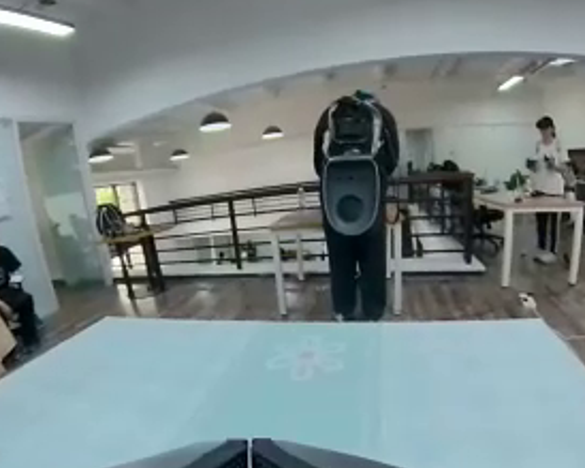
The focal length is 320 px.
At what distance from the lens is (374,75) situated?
5.014 meters

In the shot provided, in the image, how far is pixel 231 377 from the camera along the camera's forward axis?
54.5cm

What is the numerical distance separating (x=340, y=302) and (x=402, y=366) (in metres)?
1.699

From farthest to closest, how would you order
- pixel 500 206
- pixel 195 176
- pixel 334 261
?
pixel 195 176, pixel 500 206, pixel 334 261

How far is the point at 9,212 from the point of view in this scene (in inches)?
110.12

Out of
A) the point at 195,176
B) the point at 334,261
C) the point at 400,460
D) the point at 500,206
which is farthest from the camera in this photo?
the point at 195,176

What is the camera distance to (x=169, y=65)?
3355mm

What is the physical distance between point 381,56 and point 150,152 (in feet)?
13.498

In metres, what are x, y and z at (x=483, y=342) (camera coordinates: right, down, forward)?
(0.371, 0.197, 0.557)

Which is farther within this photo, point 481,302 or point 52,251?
point 52,251

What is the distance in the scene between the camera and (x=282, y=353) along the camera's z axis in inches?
24.19

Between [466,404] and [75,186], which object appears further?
[75,186]

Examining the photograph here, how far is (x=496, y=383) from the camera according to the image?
43.4 cm

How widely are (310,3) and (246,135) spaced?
292.6cm

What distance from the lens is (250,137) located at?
562.7 cm

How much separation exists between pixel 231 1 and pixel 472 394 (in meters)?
3.863

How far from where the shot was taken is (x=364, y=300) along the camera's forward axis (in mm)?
2116

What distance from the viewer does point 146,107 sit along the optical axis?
3531 millimetres

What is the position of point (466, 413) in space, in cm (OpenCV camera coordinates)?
(24.9, 24.1, 38.5)

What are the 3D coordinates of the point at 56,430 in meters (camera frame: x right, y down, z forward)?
(-0.389, 0.316, 0.391)

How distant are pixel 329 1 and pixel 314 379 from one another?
3472mm

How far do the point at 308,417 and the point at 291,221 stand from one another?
219.0 centimetres

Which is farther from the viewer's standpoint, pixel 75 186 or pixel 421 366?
pixel 75 186
